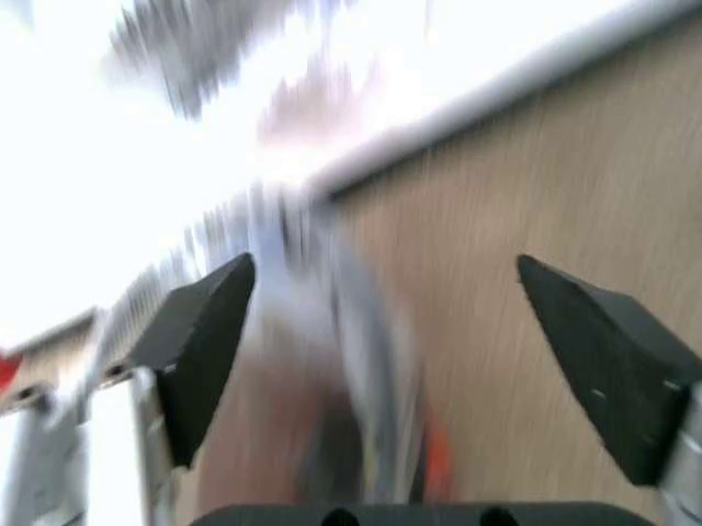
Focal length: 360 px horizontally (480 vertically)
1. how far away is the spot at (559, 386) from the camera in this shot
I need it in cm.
35.3 cm
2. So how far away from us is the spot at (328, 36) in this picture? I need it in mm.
336 mm
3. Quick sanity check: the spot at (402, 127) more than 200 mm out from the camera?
Yes
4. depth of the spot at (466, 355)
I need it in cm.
40.1 cm
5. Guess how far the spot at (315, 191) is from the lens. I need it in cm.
51.3 cm
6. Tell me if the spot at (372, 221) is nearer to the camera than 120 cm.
Yes
